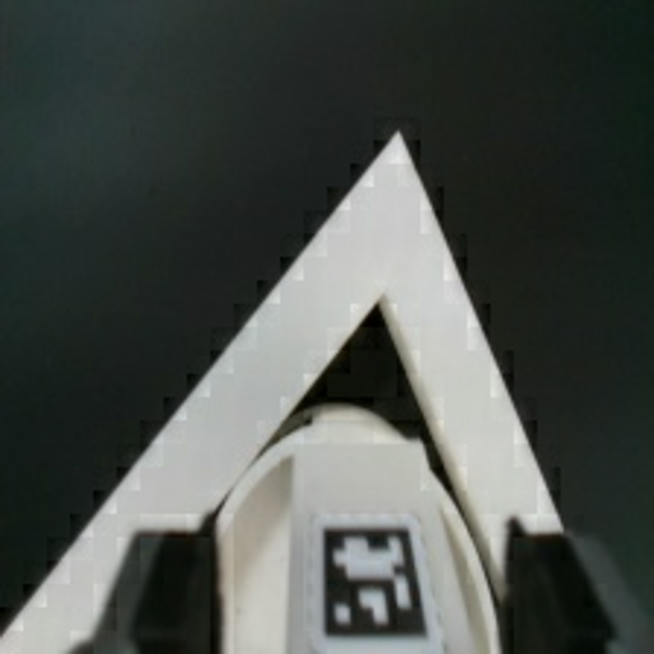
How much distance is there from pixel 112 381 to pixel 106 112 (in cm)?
5.6

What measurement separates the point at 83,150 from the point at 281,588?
0.115 m

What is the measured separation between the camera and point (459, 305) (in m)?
0.143

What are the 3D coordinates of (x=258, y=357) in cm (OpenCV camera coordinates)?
(-2.2, 0.6, 14.1)

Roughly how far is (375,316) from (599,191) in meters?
0.088

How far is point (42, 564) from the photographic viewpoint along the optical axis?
0.170 metres

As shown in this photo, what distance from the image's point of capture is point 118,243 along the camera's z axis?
17.0 cm

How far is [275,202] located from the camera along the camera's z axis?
171 millimetres

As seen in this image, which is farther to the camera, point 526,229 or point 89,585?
point 526,229

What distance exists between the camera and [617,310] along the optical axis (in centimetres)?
17.3

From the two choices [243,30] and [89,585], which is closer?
[89,585]

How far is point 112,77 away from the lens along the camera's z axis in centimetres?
17.0

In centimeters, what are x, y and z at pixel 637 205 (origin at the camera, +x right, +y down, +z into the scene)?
(11.5, -2.4, 17.4)

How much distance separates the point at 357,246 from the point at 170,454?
6.7 centimetres

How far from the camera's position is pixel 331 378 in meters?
0.170

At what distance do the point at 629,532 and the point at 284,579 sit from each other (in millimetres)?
129

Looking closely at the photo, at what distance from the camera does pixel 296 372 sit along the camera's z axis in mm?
141

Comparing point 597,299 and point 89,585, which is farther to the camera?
point 597,299

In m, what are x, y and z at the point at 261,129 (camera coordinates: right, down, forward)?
(-0.026, -0.040, 0.171)

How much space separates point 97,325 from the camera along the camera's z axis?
170 millimetres

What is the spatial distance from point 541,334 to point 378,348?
6.1 centimetres
